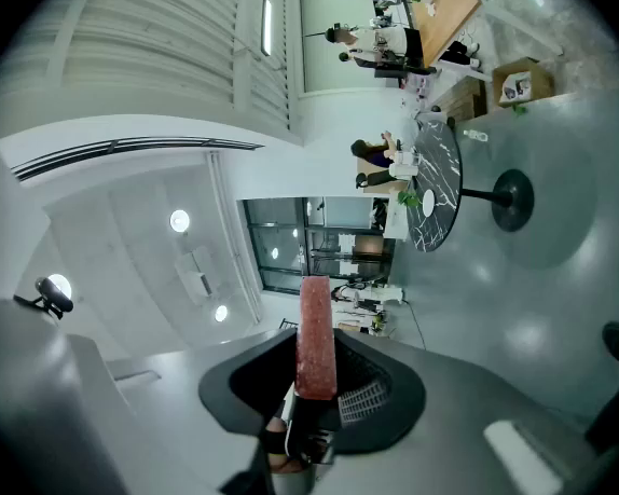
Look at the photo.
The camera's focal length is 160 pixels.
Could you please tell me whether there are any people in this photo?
Yes, there are.

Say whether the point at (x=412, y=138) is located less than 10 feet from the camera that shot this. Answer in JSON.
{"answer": true}

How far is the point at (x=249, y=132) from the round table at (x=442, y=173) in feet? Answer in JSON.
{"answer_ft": 7.0}

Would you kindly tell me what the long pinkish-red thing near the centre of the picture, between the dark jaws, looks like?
It looks like a pinkish-red rectangular block.

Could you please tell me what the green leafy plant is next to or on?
On the dark marbled table.

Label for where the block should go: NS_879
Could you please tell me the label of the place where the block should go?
The block should go to the place labelled NS_879.

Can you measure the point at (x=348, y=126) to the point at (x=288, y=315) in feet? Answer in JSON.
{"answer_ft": 21.6}

